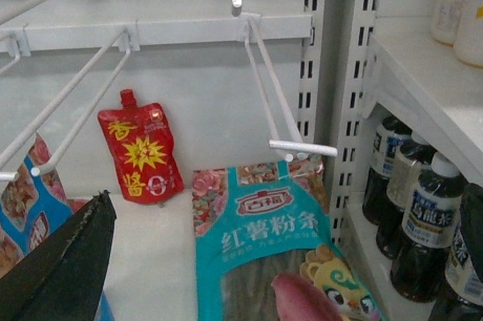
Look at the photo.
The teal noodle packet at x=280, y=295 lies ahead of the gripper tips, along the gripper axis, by 210 mm.
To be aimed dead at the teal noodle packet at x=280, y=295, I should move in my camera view down.
